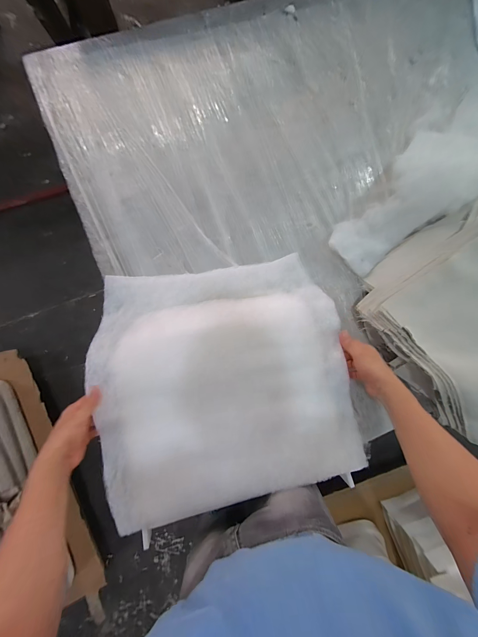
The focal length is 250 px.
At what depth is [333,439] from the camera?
548 millimetres

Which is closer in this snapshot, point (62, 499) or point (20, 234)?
point (62, 499)

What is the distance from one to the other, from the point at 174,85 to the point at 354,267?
2.120 feet

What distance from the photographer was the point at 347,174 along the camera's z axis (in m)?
0.647

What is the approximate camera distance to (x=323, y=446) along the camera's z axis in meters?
0.542

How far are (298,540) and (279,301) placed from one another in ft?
1.389

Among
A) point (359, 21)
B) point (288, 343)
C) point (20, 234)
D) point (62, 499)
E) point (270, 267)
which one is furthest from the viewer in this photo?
point (20, 234)

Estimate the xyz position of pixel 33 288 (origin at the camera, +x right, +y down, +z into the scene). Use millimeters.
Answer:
(-966, -141, 1162)

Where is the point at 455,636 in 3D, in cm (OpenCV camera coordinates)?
(15.9, 23.3, 18.2)

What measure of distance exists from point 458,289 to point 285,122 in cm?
58.0

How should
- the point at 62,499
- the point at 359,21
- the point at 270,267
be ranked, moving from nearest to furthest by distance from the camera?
the point at 62,499 < the point at 270,267 < the point at 359,21

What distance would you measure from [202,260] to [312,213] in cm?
31.0

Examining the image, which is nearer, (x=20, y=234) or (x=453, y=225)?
(x=453, y=225)

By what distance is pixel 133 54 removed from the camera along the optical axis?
62.9 centimetres

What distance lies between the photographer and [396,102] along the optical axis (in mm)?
667

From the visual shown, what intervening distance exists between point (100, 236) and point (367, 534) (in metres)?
1.505

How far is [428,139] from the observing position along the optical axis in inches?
22.21

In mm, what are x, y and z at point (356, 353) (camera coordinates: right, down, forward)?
(233, 69, 494)

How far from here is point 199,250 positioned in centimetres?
60.9

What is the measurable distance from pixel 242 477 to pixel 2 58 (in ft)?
6.782

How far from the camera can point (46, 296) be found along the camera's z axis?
1187 millimetres

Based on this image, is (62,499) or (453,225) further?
(453,225)

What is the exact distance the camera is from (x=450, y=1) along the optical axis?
2.210 feet
